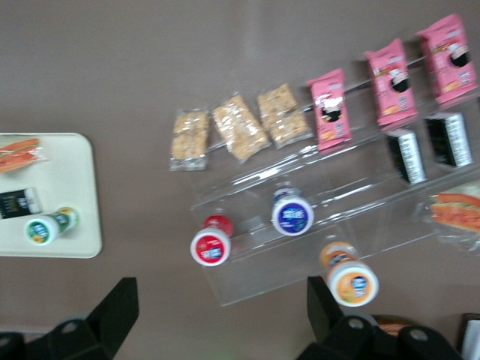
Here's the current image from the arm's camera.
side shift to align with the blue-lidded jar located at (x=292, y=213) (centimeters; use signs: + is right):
8
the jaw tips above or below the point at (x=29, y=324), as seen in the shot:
above
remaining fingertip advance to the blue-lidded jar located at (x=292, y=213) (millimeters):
245
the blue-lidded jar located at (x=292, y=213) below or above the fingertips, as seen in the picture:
above
